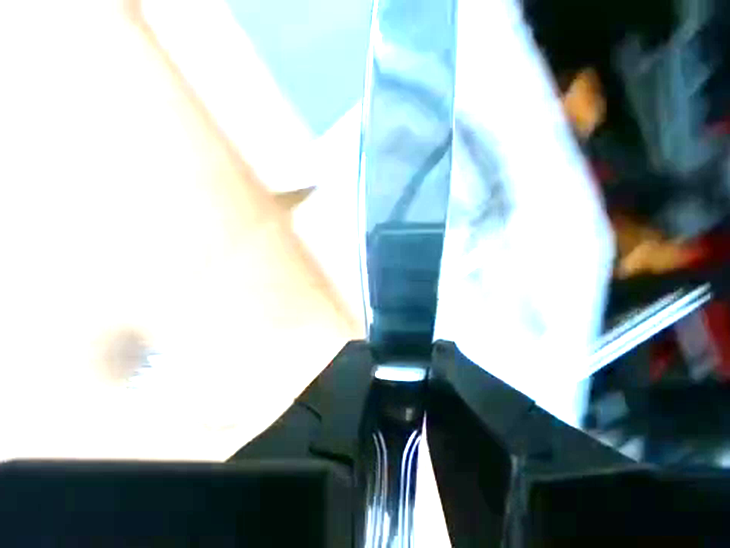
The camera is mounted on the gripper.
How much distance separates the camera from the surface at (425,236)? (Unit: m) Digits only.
0.090

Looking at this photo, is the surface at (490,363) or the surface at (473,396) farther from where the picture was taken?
surface at (490,363)

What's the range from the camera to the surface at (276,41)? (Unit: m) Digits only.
0.261

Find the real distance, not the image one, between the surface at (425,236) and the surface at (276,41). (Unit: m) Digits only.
0.216

